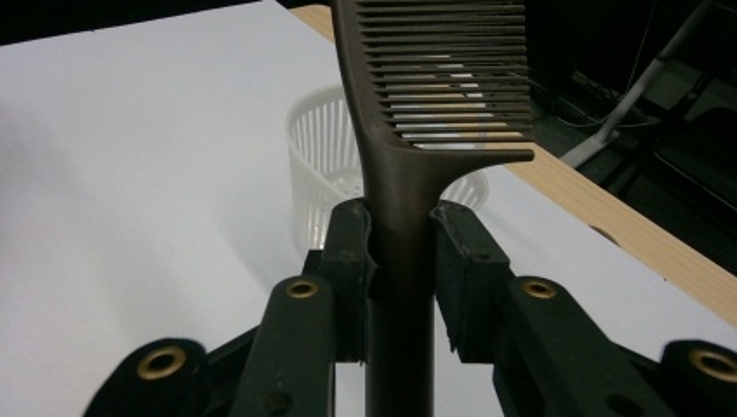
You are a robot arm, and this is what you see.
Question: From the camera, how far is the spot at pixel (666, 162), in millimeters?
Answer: 888 millimeters.

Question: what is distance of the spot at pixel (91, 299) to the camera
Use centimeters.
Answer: 24.6 centimeters.

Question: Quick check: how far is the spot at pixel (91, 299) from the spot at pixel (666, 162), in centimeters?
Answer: 110.9 centimeters.

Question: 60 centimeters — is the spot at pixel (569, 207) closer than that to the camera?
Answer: Yes.

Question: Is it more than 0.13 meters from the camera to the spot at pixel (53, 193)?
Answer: Yes.

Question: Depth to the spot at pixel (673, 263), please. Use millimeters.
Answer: 362 millimeters.

